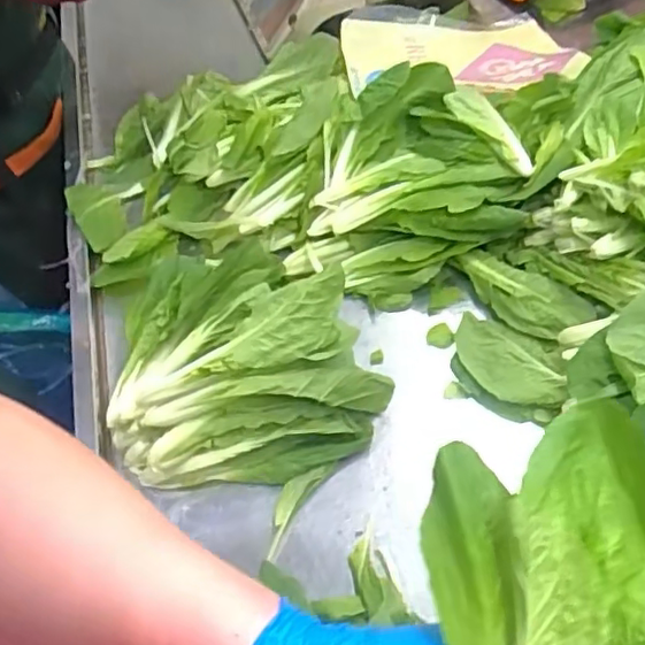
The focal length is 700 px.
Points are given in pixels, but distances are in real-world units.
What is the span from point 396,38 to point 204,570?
76.2cm

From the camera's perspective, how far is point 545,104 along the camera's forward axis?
65.6 centimetres

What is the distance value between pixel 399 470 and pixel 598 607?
330 mm

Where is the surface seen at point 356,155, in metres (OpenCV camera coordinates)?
(0.036, -0.168, 0.704)

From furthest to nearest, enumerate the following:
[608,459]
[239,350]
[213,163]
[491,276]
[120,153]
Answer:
1. [120,153]
2. [213,163]
3. [491,276]
4. [239,350]
5. [608,459]

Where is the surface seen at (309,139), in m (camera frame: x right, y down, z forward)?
(-0.012, -0.191, 0.731)

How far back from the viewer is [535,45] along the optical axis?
0.878 meters

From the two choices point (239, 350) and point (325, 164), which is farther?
point (325, 164)

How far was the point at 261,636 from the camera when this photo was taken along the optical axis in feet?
1.004

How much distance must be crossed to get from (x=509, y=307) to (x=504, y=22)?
0.492m

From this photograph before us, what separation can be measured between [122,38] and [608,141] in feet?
3.128

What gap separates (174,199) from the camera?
81.6cm

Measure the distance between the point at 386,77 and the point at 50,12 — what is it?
0.477m

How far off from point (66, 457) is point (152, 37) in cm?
109.0

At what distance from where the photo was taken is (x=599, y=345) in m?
0.542

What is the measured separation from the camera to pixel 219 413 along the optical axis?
589mm

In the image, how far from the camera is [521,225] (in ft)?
2.119

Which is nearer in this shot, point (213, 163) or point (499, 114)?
point (499, 114)

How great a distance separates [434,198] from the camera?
667mm

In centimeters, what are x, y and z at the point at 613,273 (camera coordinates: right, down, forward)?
(25.8, -4.4, 59.6)

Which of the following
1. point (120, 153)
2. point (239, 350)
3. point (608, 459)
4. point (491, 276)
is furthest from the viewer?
point (120, 153)

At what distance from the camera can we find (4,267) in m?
0.970

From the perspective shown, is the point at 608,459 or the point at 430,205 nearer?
the point at 608,459
